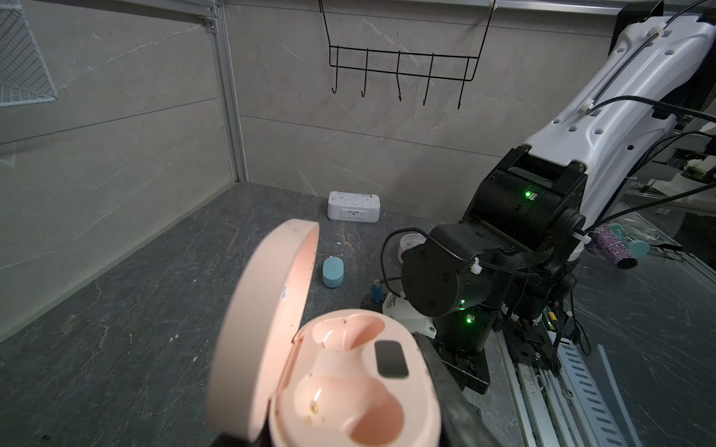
Q: Pixel (293, 171) vs pixel (258, 294), which is nearer the lens?
A: Pixel (258, 294).
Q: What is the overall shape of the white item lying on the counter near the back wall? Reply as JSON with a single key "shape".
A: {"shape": "rectangular box with rounded corners"}
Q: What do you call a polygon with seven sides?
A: A heptagon
Q: Tell me if pixel (161, 182) is farther away than the open peach case @ (348, 387).
A: Yes.
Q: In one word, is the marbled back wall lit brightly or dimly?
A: Dimly
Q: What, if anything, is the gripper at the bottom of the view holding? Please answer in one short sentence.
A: It is holding a peach-coloured case with its lid flipped open.
